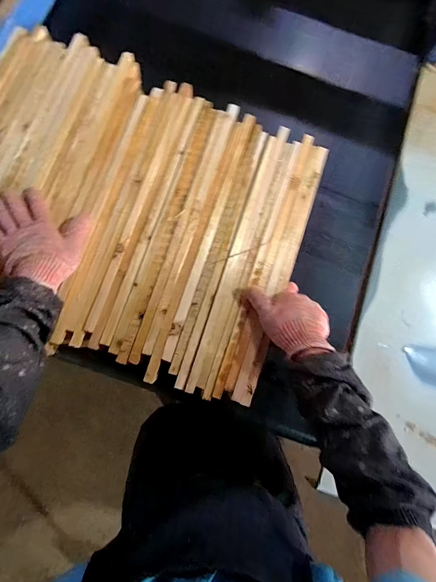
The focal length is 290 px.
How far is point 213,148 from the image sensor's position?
1.788 ft

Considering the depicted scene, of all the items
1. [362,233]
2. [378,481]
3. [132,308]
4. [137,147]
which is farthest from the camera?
[362,233]

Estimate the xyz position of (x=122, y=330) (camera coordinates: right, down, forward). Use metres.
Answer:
(-0.157, 0.065, 0.478)

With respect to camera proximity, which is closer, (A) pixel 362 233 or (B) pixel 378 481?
(B) pixel 378 481

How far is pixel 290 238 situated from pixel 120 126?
37.4 centimetres

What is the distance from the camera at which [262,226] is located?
0.526m

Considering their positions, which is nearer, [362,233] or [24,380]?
[24,380]

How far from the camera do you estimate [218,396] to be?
47.1cm

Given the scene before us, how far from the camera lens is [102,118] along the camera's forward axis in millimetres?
537

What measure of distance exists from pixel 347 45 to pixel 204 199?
586 millimetres

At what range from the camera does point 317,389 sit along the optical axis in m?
0.407

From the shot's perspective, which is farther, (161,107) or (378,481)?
(161,107)

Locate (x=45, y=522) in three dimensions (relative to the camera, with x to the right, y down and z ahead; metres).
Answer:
(-0.752, 1.009, 1.270)

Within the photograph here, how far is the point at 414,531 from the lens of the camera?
31.7 cm

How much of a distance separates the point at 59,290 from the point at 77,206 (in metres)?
0.150

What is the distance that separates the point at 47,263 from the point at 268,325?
355 millimetres

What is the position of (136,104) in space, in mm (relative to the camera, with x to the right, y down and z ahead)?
(-152, -350, 546)

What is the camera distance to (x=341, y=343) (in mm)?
564

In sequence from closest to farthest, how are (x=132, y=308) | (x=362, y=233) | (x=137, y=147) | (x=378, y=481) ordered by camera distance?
(x=378, y=481), (x=132, y=308), (x=137, y=147), (x=362, y=233)

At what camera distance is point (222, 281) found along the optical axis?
50.4cm

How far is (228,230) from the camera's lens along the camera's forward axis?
0.520 meters

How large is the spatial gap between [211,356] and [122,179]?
350 mm

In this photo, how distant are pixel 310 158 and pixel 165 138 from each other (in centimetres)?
27.7
